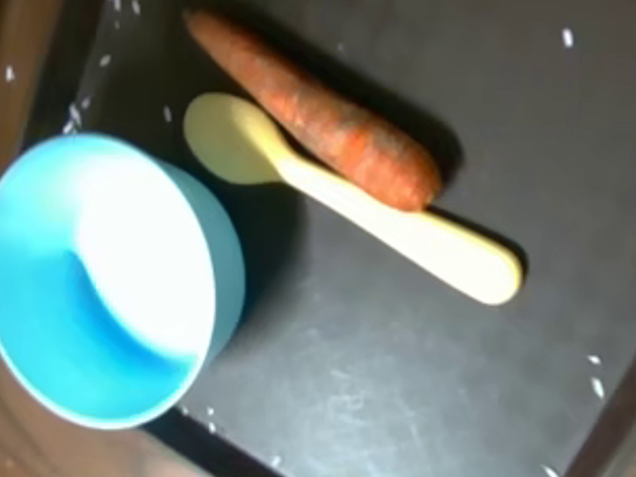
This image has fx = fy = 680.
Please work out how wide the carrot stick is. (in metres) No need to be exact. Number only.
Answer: 0.02
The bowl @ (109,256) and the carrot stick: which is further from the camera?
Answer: bowl
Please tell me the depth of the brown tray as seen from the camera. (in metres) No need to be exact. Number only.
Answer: 0.28
